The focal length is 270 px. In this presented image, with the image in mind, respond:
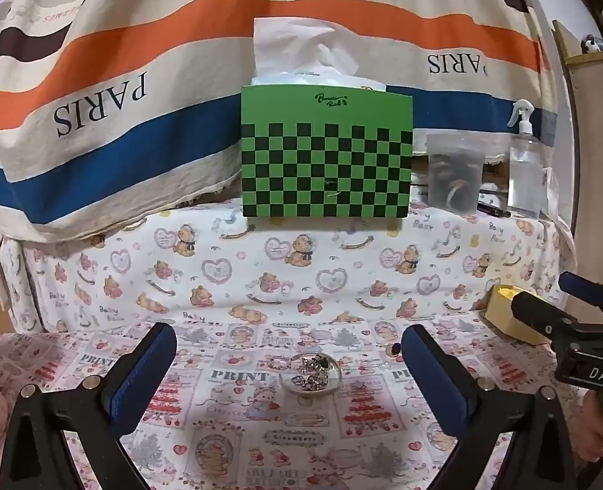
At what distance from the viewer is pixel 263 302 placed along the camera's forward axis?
30.6cm

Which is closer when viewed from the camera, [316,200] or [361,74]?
[316,200]

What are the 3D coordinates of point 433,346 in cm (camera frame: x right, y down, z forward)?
(4.9, 3.7, 8.5)

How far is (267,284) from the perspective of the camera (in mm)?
298

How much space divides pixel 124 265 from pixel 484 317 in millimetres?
494

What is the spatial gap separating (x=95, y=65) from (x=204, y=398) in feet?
1.185

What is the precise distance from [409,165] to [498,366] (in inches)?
9.50

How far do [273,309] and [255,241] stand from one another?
88mm

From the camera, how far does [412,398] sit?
195mm

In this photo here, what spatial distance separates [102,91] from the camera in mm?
197

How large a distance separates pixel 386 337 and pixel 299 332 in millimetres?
104

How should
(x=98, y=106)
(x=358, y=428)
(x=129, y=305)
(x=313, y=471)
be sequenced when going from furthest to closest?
(x=129, y=305)
(x=98, y=106)
(x=358, y=428)
(x=313, y=471)

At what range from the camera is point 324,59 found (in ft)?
0.893

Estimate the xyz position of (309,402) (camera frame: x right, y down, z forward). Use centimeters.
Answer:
(0.8, 13.2, 19.6)

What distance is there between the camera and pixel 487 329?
0.283 m

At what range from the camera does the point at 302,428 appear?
0.168m

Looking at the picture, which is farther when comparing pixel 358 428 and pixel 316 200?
pixel 316 200

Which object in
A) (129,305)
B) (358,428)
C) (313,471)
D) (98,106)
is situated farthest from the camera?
(129,305)

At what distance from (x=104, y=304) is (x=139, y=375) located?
0.314 metres

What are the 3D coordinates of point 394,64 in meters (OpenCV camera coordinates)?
(0.139, -0.261, 0.307)

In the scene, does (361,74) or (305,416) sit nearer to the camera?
(305,416)

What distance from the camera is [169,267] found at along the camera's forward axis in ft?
0.947

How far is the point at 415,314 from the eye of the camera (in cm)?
32.8
